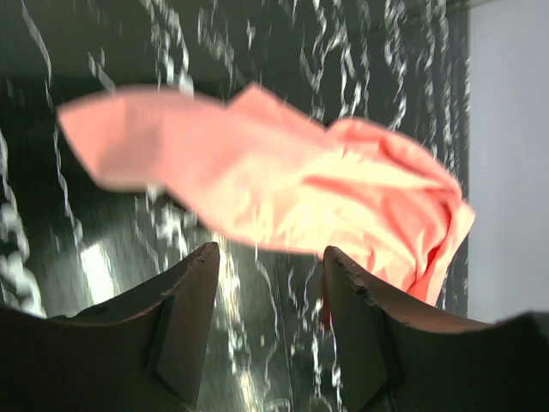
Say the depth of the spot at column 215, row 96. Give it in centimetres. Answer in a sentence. The spot at column 215, row 96 is at a depth of 26.7 centimetres.
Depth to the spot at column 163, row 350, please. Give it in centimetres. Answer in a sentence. The distance between the lens and the spot at column 163, row 350 is 7.7 centimetres.
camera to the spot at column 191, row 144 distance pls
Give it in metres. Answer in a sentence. The depth of the spot at column 191, row 144 is 0.220 metres.
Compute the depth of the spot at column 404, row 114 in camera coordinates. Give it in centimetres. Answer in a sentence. Along the camera's viewing axis, the spot at column 404, row 114 is 46.5 centimetres out.
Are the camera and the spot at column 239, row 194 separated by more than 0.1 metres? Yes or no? yes
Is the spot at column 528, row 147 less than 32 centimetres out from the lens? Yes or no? no
